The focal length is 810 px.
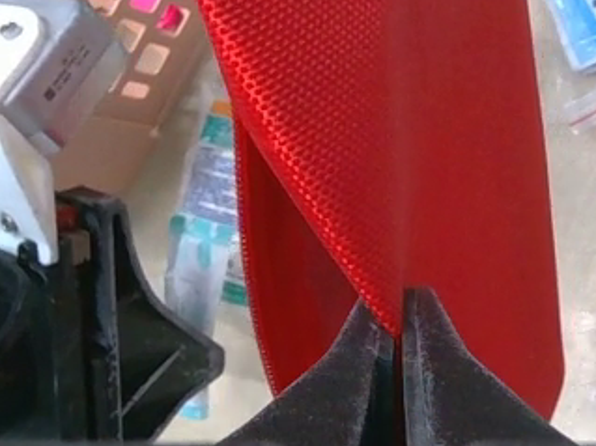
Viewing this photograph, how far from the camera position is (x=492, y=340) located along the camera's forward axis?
16.0 cm

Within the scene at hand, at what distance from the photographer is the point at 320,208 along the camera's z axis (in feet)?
0.357

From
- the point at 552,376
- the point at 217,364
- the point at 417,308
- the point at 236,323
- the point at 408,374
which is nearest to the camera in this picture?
the point at 408,374

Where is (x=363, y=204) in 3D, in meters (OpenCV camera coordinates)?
(0.009, -0.003, 0.113)

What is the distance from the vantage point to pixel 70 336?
0.829ft

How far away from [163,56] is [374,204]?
29.4cm

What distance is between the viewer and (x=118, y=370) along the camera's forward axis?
27.8 centimetres

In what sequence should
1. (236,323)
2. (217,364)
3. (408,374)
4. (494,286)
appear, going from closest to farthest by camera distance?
(408,374) → (494,286) → (217,364) → (236,323)

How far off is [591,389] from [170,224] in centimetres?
20.8

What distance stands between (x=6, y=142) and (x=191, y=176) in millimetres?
174

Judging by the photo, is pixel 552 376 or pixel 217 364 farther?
pixel 217 364

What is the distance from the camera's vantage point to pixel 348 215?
0.364ft

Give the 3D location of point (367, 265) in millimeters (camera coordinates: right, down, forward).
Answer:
(10, 6, 113)

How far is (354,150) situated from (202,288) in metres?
0.282

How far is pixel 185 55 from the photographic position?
0.397 meters

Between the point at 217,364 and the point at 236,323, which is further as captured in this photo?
the point at 236,323

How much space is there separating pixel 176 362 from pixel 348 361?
0.746ft

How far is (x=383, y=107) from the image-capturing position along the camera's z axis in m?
0.116

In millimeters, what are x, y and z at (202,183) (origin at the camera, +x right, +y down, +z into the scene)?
(-44, -19, 394)

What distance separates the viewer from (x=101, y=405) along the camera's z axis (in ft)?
0.899

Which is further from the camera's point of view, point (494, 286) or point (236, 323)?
point (236, 323)

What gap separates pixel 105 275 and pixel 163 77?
15.7 centimetres

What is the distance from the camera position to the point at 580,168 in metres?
0.305
